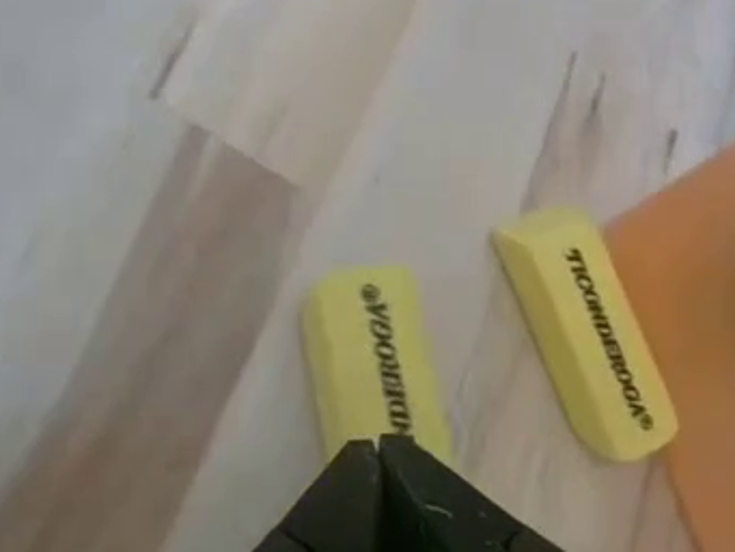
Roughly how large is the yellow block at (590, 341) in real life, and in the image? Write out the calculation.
Physical span ≈ 5.9 cm
Opposite edges: (536, 212), (639, 456)
Span in the image = √((639 − 536)² + (456 − 212)²) = 265 px
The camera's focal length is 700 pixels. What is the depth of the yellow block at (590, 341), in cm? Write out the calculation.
Distance = focal length × physical span / span in the image = 700 × 5.9 / 265 = 15.6 cm
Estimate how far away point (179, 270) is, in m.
0.13
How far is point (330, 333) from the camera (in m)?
0.13
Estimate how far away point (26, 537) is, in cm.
11.1
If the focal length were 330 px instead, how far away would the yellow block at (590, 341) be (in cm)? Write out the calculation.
Distance = focal length × physical span / span in the image = 330 × 5.9 / 265 = 7.3 cm
